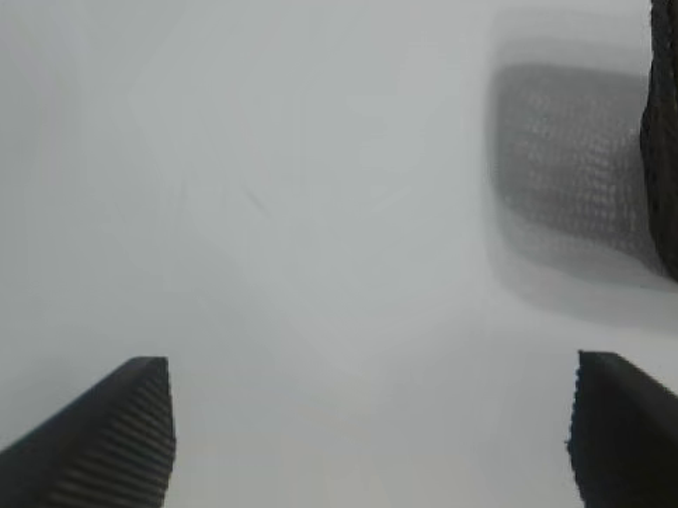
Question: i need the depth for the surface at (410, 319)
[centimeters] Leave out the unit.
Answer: 39.7

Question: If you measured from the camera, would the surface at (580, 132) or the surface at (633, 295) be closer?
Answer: surface at (633, 295)

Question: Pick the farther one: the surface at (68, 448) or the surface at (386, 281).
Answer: surface at (386, 281)

